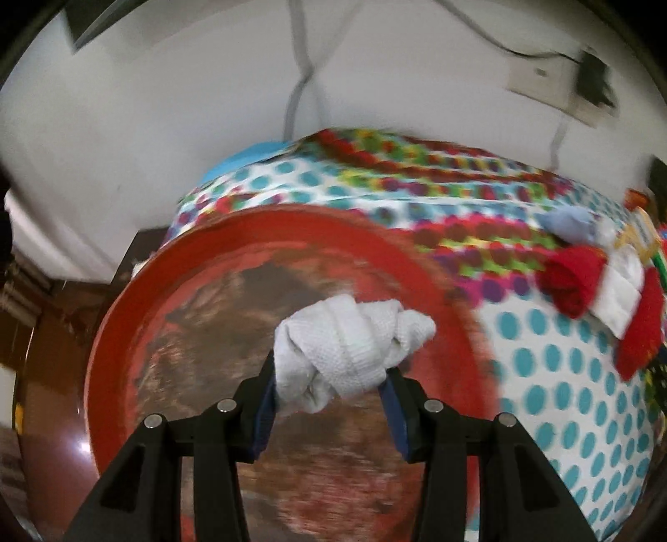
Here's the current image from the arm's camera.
Straight-line distance, the worn red round tray at (138,292) to pixel (334,425): 22 centimetres.
The distance between the camera and pixel (206,378) comes out to 18 centimetres.
Comparing pixel (287,272) with the rolled white sock at (350,346), the object at greater depth is pixel (287,272).
From the camera's viewpoint, the farther of the worn red round tray at (138,292) and pixel (355,322) is the worn red round tray at (138,292).
